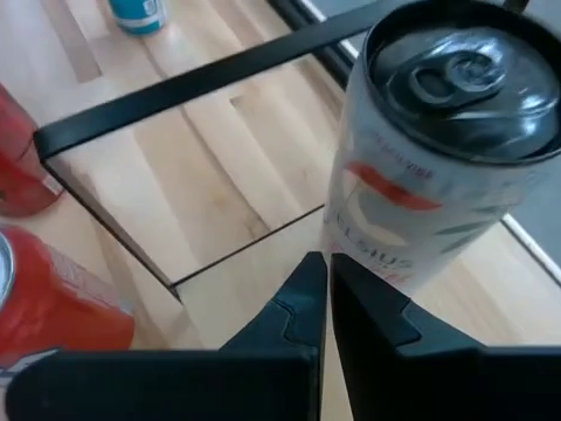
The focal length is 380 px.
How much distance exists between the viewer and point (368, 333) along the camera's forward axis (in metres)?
0.068

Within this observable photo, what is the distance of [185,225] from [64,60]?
0.725 feet

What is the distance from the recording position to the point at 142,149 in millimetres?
323

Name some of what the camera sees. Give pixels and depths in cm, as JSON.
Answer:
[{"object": "shelf", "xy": [208, 176], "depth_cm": 31.0}, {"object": "silver canned beverage", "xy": [455, 152], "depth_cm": 9.5}]

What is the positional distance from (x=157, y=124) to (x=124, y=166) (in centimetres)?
4.8

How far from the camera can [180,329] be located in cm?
25.7

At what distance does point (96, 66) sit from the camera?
0.367m

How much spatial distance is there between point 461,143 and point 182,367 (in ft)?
0.294

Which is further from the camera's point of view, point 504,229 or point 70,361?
point 504,229

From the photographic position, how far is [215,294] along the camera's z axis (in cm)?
22.1

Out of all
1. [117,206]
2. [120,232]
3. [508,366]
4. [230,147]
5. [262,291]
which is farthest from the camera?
[230,147]

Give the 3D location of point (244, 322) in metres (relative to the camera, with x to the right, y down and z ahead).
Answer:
(-0.020, 0.062, 0.213)

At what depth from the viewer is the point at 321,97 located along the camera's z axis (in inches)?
13.59

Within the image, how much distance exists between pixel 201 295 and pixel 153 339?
0.062 m

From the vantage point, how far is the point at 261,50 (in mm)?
120

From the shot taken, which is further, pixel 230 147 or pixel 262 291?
pixel 230 147

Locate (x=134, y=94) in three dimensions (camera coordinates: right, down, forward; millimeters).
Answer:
(-42, -34, 112)

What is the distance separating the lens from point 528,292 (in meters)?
0.216
